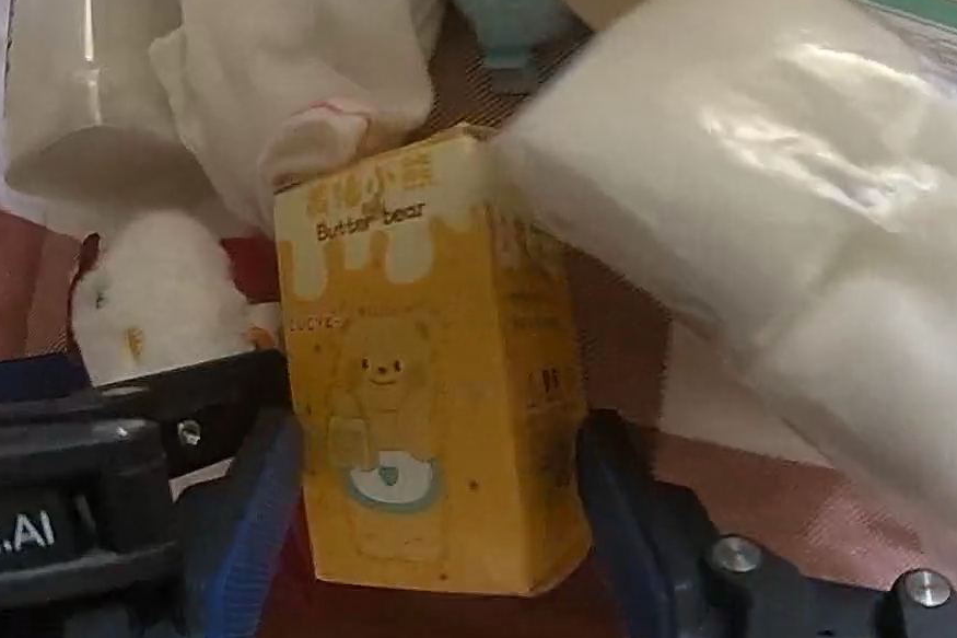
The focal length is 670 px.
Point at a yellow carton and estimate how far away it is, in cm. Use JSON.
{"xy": [424, 373], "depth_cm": 11.5}
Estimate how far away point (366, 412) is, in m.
0.12
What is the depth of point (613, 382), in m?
0.14
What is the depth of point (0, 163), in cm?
21.5
